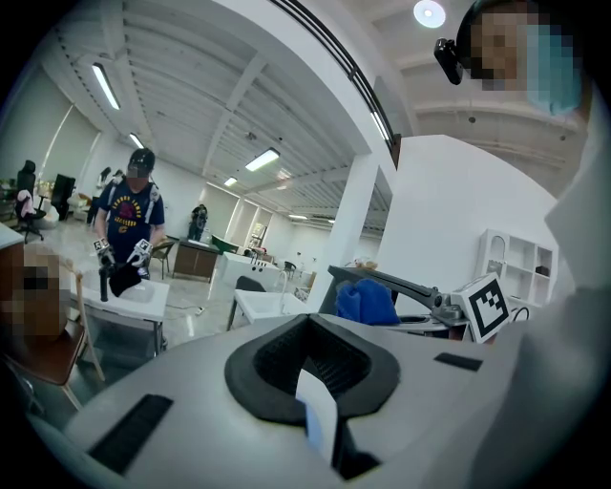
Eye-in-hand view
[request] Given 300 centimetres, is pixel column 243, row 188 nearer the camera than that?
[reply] No.
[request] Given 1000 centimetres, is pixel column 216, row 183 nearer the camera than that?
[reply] Yes.
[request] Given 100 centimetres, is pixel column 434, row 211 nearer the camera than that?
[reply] No.
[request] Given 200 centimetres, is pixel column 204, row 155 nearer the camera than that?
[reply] No.
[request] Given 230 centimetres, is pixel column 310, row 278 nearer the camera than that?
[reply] No.
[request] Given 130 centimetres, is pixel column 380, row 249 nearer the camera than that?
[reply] No.
